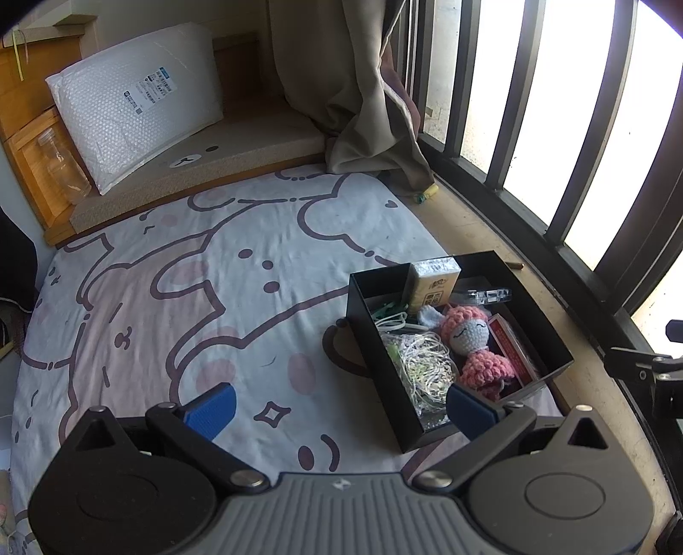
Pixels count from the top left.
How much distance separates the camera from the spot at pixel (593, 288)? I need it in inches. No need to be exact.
Around 13 inches
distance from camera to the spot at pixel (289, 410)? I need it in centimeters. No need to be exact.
Around 30 centimeters
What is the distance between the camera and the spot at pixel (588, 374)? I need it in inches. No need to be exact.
Around 15 inches
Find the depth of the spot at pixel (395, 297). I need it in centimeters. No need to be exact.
Around 37 centimeters
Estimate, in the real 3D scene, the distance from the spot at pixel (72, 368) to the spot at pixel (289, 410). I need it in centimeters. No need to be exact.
Around 32 centimeters
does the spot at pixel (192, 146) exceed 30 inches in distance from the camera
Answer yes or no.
No
